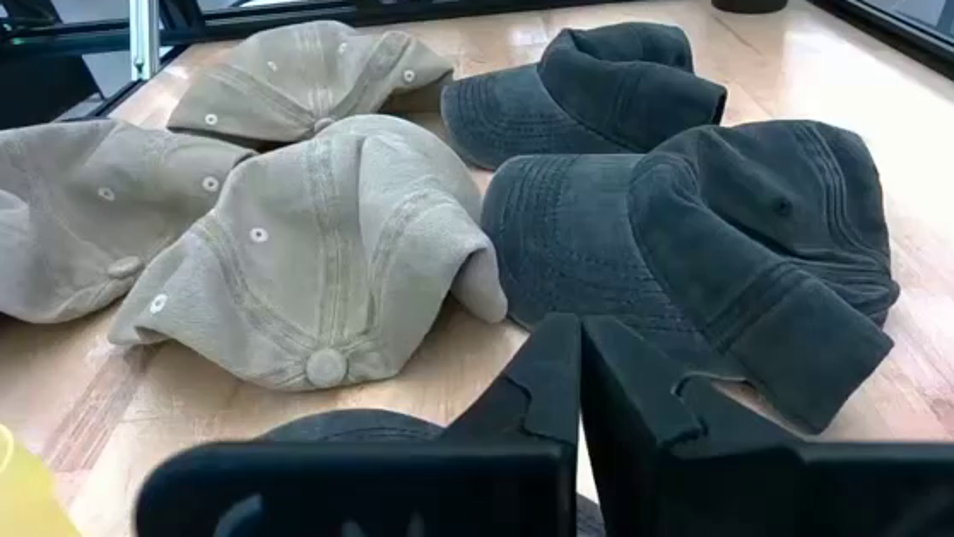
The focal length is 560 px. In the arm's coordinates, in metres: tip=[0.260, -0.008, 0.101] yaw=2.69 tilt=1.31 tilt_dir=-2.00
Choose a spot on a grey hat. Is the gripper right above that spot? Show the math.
Grey hat: pixel (93, 188)
Where the gripper would land: below the image
Offset right in the image ≈ -0.272 m
Offset up in the image ≈ 0.203 m
Image right, in the arm's axes = (cos(yaw), sin(yaw)) = (cos(2.69), sin(2.69)) = (-0.900, 0.436)
Image up, in the arm's axes = (-sin(yaw), cos(yaw)) = (-0.436, -0.900)
Move = offset right × image right + offset up × image up = -0.272 × (-0.900, 0.436) + 0.203 × (-0.436, -0.900) = (0.156, -0.301) m
New position = tip + move = (0.260, -0.008) + (0.156, -0.301) = (0.416, -0.309) m
Length of the move = √(0.156² + (-0.301)²) = 0.339 m
Lined up (within 0.02 m)? 0.339 ≥ 0.02, so no
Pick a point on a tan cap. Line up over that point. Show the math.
Tan cap: pixel (308, 74)
Where the gripper would land: below the image
Offset right in the image ≈ -0.172 m
Offset up in the image ≈ 0.321 m
Image right, in the arm's axes = (cos(yaw), sin(yaw)) = (cos(2.69), sin(2.69)) = (-0.900, 0.436)
Image up, in the arm's axes = (-sin(yaw), cos(yaw)) = (-0.436, -0.900)
Move = offset right × image right + offset up × image up = -0.172 × (-0.900, 0.436) + 0.321 × (-0.436, -0.900) = (0.015, -0.364) m
New position = tip + move = (0.260, -0.008) + (0.015, -0.364) = (0.275, -0.372) m
Length of the move = √(0.015² + (-0.364)²) = 0.364 m
Lined up before the move (within 0.02 m)? 0.364 ≥ 0.02, so no
